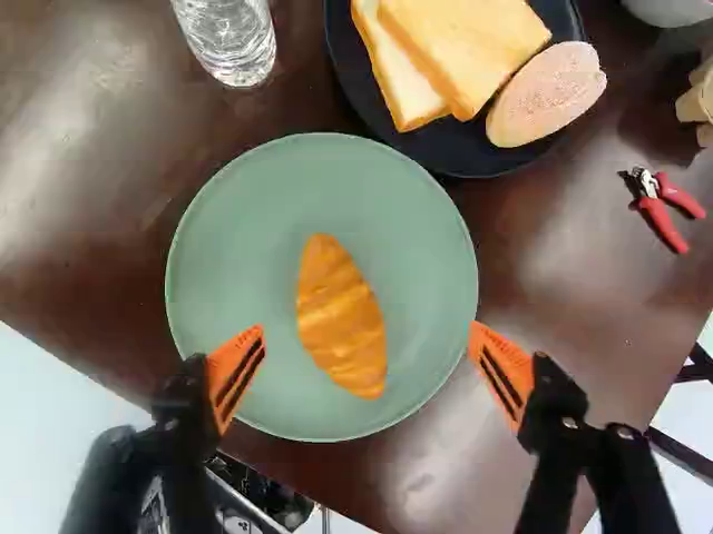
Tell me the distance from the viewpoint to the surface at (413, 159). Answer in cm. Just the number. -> 23
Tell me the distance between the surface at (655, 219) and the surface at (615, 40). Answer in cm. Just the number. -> 20
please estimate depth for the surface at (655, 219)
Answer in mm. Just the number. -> 288
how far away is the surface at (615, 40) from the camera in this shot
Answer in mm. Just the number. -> 279
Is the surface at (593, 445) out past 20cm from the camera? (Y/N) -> N
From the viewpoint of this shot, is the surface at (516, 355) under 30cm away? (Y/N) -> Y
